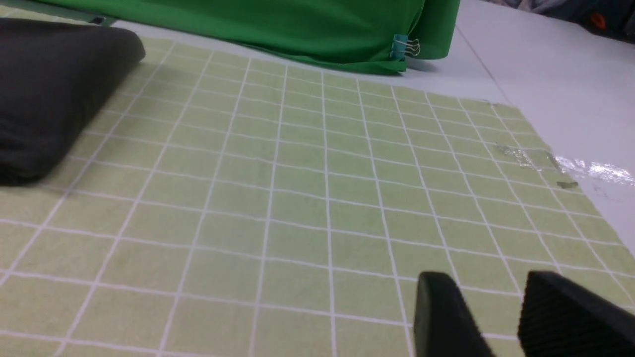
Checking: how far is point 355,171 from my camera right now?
43.3 cm
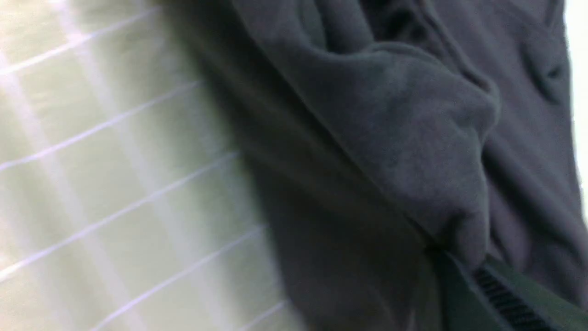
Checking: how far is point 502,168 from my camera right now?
29.0 cm
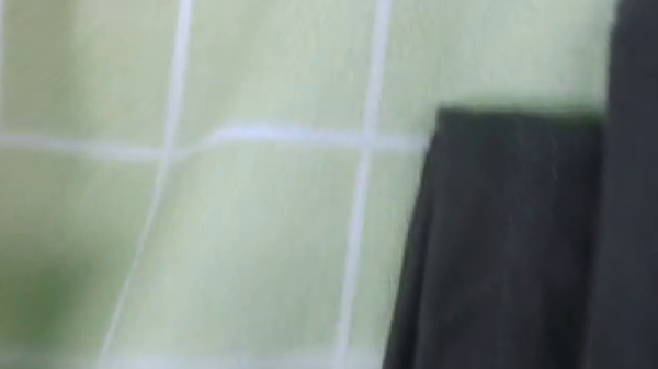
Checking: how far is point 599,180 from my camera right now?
17.2 cm
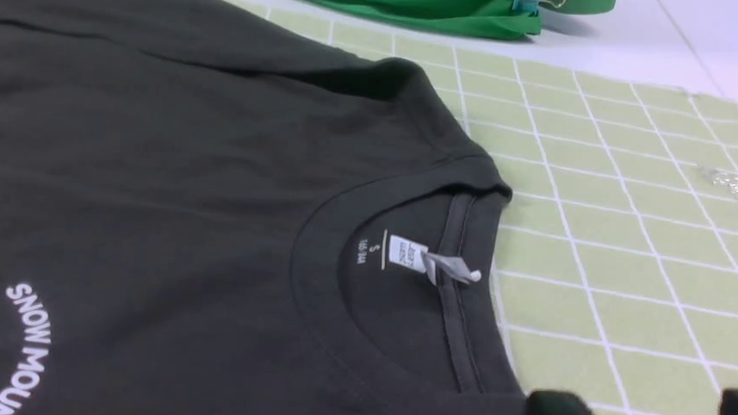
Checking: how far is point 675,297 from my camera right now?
41.8 cm
